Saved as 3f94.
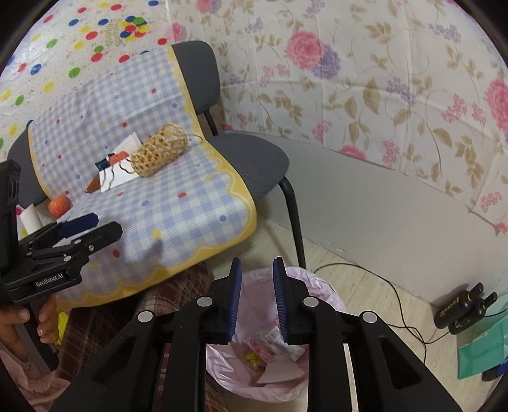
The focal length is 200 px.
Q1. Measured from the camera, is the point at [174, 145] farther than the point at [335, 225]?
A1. no

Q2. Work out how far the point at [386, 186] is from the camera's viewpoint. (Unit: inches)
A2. I'd estimate 16.4 inches.

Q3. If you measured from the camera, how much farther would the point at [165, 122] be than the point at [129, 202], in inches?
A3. Roughly 6.8 inches farther from the camera.

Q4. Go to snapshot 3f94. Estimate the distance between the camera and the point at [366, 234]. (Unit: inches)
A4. Roughly 21.6 inches.

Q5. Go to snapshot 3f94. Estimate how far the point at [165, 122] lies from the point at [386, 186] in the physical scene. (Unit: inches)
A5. About 25.0 inches apart.

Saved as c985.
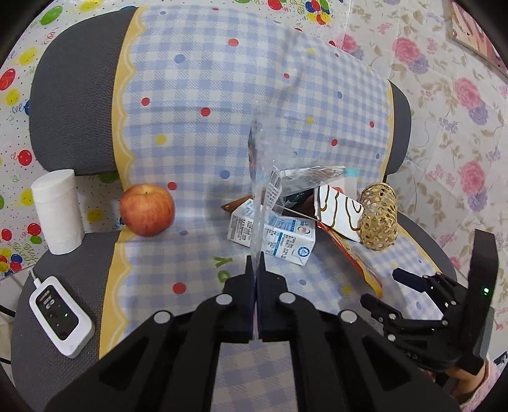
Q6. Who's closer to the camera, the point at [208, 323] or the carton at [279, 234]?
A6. The point at [208, 323] is nearer.

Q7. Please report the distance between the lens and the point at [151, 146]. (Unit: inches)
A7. It's roughly 9.0 inches from the lens.

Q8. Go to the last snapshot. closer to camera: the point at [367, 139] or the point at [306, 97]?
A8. I'd say the point at [306, 97].

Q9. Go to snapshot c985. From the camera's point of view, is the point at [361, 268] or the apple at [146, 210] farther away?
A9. That's the apple at [146, 210].

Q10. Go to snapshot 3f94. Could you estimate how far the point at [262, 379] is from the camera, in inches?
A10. It's about 12.5 inches away.

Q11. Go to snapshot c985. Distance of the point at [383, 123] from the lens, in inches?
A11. Roughly 14.1 inches.

